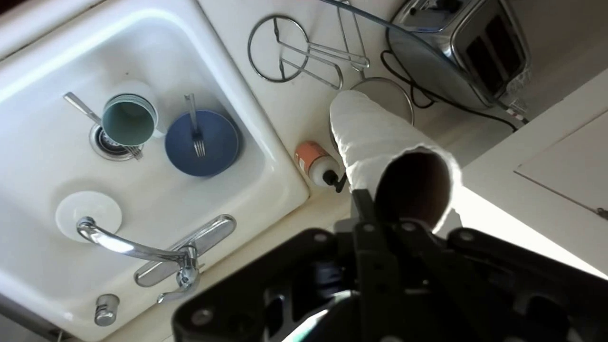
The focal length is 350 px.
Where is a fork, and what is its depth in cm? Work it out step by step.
Position in the image: (197, 136)
Edges: (188, 94), (201, 157)
Span in pixels = √((201 − 188)² + (157 − 94)²) = 64 px
Actual span ≈ 16.0 cm
Distance = focal length × actual span / span in pixels = 350 × 16.0 / 64 = 87.5 cm
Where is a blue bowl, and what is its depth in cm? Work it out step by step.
Position in the image: (218, 129)
Edges: (165, 143), (239, 143)
Span in pixels = 239 − 165 = 74 px
Actual span ≈ 17.1 cm
Distance = focal length × actual span / span in pixels = 350 × 17.1 / 74 = 80.9 cm
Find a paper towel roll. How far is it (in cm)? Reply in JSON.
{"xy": [383, 156], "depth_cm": 16.8}
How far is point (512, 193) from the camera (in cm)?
30.4
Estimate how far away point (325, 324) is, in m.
0.086
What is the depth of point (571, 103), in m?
0.345
